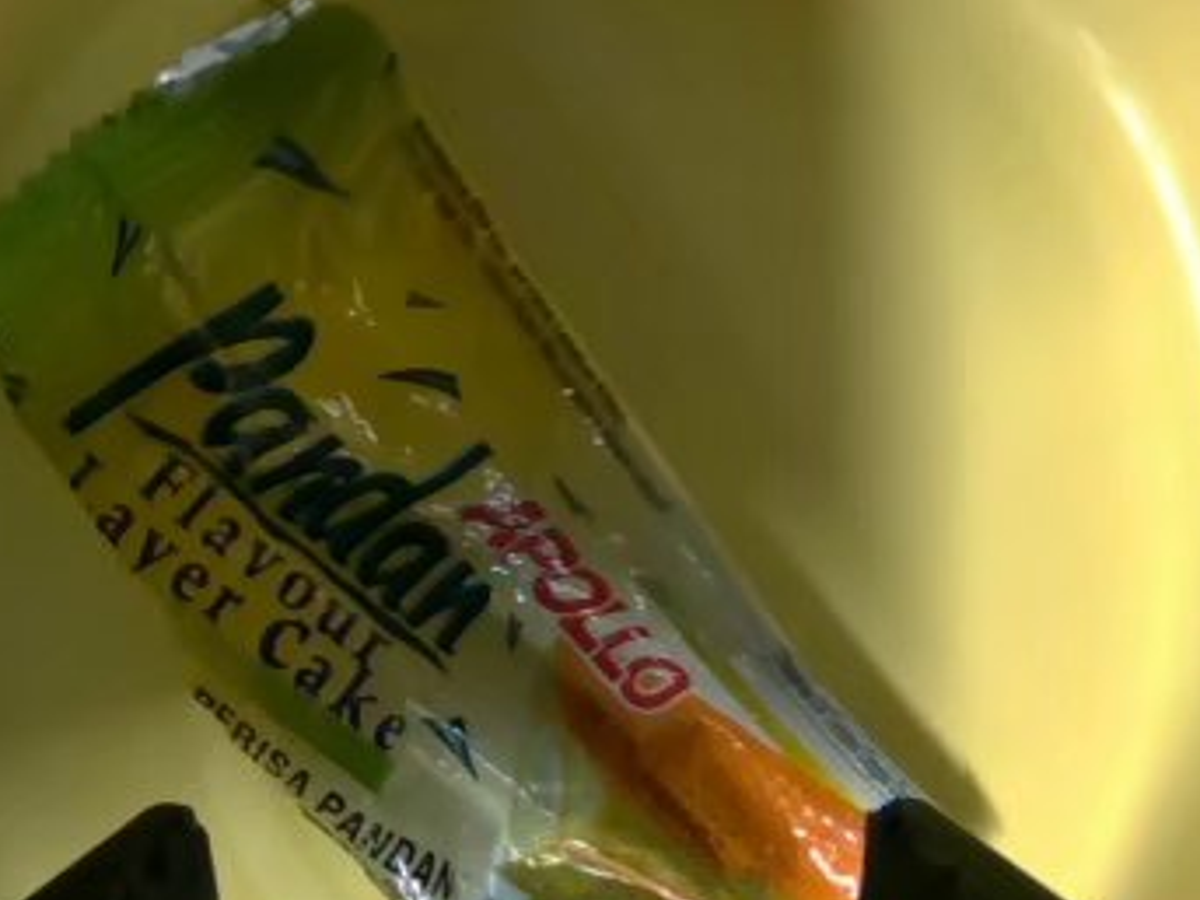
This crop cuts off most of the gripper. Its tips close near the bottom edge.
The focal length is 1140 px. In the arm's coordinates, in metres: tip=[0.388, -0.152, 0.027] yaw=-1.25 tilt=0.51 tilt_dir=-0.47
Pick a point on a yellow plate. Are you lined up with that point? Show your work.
Yellow plate: pixel (1079, 355)
Spot straight below the gripper: (448, 783)
Gap right in the image ≈ 0.087 m
Gap up in the image ≈ 0.042 m
Image right, in the arm's axes = (cos(yaw), sin(yaw)) = (cos(-1.25), sin(-1.25)) = (0.315, -0.949)
Image up, in the arm's axes = (-sin(yaw), cos(yaw)) = (0.949, 0.315)
Move = gap right × image right + gap up × image up = 0.087 × (0.315, -0.949) + 0.042 × (0.949, 0.315) = (0.067, -0.069) m
Target = tip + move = (0.388, -0.152) + (0.067, -0.069) = (0.455, -0.221) m
Distance to move = √(0.067² + (-0.069)²) = 0.096 m
Lined up (within 0.02 m)? 0.096 ≥ 0.02, so no
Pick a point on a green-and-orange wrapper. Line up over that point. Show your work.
Green-and-orange wrapper: pixel (446, 586)
Spot straight below the gripper: (448, 783)
Gap right in the image ≈ 0.000 m
Gap up in the image ≈ 0.019 m
Image right, in the arm's axes = (cos(yaw), sin(yaw)) = (cos(-1.25), sin(-1.25)) = (0.315, -0.949)
Image up, in the arm's axes = (-sin(yaw), cos(yaw)) = (0.949, 0.315)
Move = gap right × image right + gap up × image up = 0.000 × (0.315, -0.949) + 0.019 × (0.949, 0.315) = (0.018, 0.006) m
Target = tip + move = (0.388, -0.152) + (0.018, 0.006) = (0.406, -0.146) m
Distance to move = √(0.018² + 0.006²) = 0.019 m
Lined up already (within 0.02 m)? 0.019 < 0.02, so yes
